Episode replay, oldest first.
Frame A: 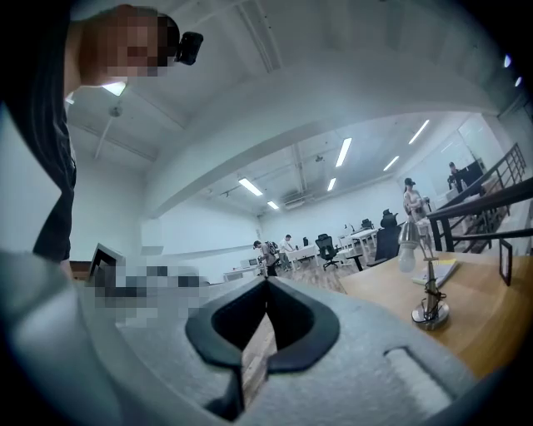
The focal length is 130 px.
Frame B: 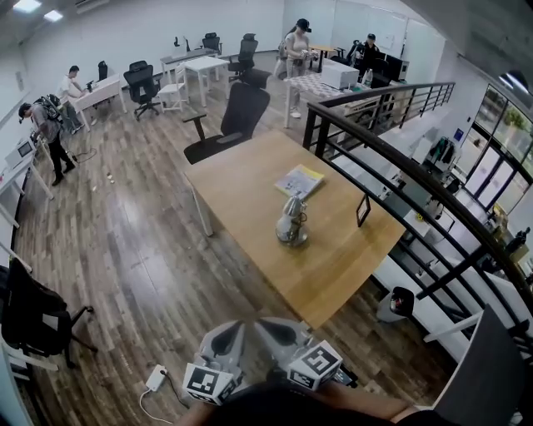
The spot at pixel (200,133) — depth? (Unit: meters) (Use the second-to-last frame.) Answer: About 1.37 m.
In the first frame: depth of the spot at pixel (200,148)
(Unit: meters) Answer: About 1.32 m.
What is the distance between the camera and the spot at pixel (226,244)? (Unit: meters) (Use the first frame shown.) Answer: About 3.50 m.
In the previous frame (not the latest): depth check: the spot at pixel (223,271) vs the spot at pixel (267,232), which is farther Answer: The spot at pixel (267,232).
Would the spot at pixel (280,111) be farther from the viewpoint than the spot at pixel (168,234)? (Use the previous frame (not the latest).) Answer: No.
